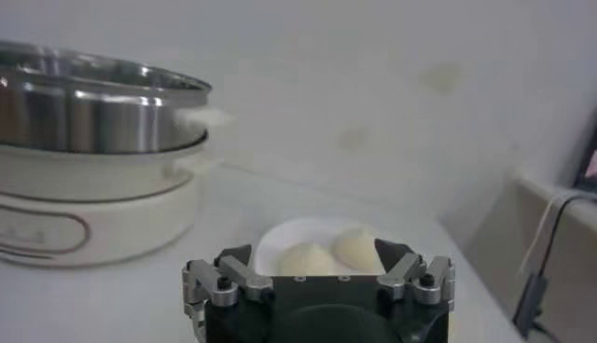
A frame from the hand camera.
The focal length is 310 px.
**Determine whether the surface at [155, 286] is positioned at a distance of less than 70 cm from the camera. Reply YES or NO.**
YES

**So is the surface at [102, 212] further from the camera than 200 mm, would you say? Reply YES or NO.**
YES

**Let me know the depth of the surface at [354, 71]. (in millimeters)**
approximately 661 mm

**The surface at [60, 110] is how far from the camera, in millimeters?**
approximately 282 mm

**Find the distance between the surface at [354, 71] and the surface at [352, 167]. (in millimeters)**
approximately 214 mm

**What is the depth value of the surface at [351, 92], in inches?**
approximately 26.5 in

